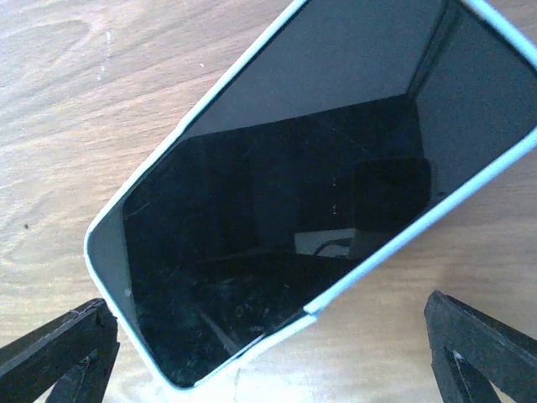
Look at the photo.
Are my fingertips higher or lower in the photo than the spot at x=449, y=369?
The fingertips are higher in the photo.
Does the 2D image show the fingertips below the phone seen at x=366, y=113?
Yes.
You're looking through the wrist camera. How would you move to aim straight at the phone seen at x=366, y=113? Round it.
Move 1 inch right and 2 inches up.
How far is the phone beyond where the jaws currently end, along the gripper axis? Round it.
1 inch along the approach axis.
